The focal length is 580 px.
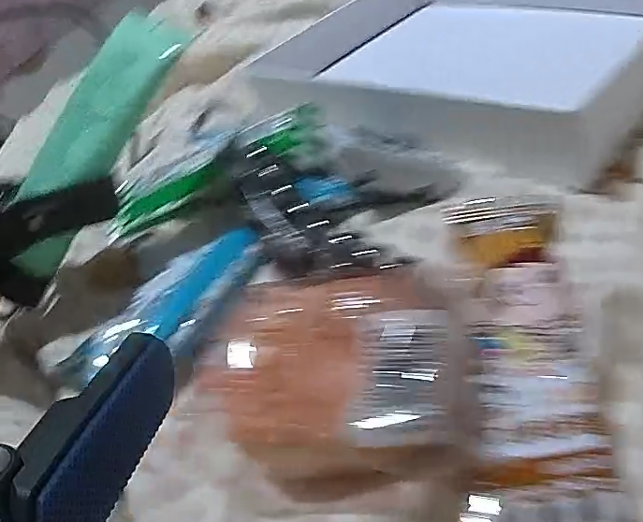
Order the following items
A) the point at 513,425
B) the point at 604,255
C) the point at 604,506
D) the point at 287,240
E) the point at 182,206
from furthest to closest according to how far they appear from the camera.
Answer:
the point at 182,206 > the point at 287,240 > the point at 604,255 > the point at 513,425 > the point at 604,506

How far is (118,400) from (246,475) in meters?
0.097

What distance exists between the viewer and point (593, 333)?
16.0cm

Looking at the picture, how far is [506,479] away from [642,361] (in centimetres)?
6.1

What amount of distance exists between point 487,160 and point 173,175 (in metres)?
0.163

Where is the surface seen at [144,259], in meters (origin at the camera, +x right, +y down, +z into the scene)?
(-0.090, 0.001, 0.284)

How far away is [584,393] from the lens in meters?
0.148

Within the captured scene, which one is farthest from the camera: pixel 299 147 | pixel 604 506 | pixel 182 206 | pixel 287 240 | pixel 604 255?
pixel 182 206

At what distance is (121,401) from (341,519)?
82 millimetres

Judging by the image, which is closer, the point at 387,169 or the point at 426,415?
the point at 426,415

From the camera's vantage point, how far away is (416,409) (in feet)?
0.434

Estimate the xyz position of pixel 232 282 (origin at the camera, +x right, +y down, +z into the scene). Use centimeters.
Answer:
(-3.8, 0.9, 24.5)

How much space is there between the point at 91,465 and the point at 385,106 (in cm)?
24.1

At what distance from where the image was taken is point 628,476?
5.33 inches

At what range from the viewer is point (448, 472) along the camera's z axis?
14.4cm

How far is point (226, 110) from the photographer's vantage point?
1.436 ft

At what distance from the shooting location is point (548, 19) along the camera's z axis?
0.366 metres

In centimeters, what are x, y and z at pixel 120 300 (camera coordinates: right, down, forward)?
(-9.6, 2.1, 26.5)

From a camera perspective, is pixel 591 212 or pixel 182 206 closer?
pixel 591 212

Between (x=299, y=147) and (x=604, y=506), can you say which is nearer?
(x=604, y=506)

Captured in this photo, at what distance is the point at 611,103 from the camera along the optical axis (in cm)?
22.1

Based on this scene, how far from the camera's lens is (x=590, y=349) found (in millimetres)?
157

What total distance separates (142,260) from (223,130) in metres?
0.154
